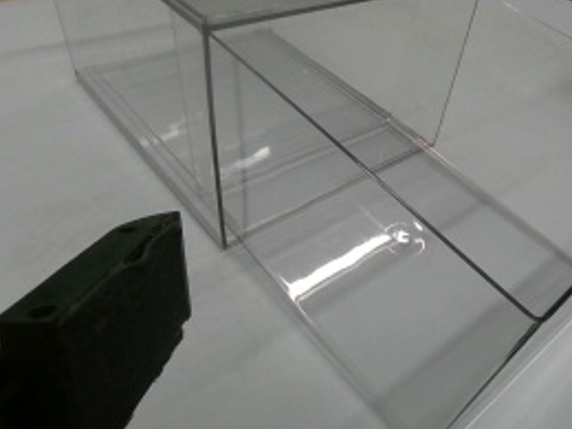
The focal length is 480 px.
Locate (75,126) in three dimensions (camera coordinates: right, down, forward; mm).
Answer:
(-123, -52, 301)

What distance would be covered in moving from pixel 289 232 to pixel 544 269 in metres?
0.135

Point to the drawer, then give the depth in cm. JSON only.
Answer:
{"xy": [412, 273], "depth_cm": 23.1}

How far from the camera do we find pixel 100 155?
284 millimetres

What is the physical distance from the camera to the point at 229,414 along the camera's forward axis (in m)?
0.182

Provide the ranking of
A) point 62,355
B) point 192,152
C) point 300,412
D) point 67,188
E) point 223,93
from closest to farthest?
1. point 62,355
2. point 300,412
3. point 223,93
4. point 192,152
5. point 67,188

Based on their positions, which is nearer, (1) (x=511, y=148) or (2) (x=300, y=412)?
(2) (x=300, y=412)

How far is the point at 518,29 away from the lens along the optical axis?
0.236 m

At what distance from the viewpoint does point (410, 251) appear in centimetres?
24.1

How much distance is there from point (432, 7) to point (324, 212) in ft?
0.395

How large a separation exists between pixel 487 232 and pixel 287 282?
4.57 inches

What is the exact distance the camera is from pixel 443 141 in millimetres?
309

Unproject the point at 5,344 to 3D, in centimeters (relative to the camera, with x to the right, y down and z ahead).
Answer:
(-3.5, 1.6, 6.6)

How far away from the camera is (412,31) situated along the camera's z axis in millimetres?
247

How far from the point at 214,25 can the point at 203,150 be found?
67mm

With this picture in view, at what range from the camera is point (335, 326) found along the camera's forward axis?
20.9 cm

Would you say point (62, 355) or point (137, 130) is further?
point (137, 130)

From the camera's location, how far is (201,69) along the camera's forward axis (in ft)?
0.604
